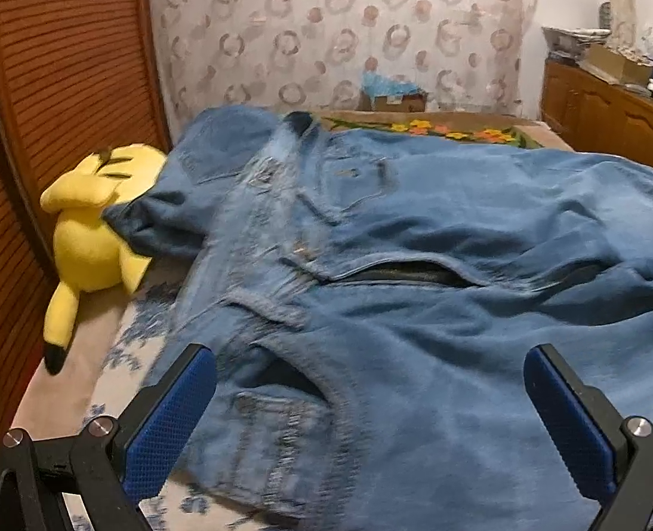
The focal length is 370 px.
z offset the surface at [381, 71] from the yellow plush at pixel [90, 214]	134.6 centimetres
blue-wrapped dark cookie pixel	not found
